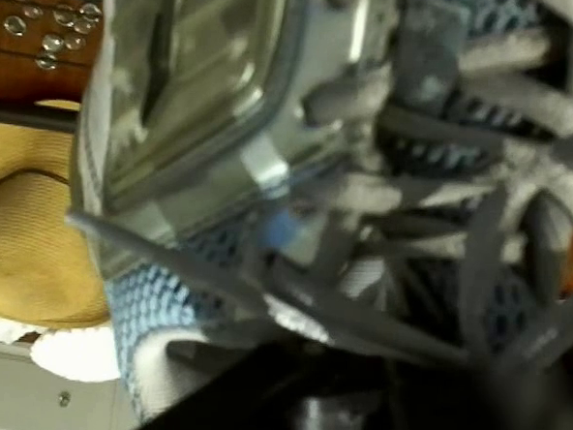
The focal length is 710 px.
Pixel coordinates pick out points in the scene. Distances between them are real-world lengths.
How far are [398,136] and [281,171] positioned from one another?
0.02 meters

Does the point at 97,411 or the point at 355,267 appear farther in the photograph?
the point at 97,411

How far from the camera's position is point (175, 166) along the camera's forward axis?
0.12 m

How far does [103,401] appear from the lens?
2101mm

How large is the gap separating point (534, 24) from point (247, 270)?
0.186 ft

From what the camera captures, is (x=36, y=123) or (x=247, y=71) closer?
(x=247, y=71)

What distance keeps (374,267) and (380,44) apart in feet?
0.11

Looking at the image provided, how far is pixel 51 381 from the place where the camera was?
206.3 cm

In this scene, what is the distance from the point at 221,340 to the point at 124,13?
0.190ft

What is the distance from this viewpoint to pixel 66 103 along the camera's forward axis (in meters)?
0.74

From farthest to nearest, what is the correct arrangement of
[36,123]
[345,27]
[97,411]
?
[97,411], [36,123], [345,27]

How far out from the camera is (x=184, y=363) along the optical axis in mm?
130

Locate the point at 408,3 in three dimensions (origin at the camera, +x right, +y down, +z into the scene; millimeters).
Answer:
(17, -30, 101)

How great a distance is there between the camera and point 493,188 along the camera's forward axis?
0.349 ft

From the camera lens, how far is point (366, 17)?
0.325 ft

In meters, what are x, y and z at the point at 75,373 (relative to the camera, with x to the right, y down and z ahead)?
(-0.289, 0.218, 0.983)

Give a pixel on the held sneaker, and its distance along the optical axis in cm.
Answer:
(208,59), 11.1 cm

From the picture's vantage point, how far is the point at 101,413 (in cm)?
206.9
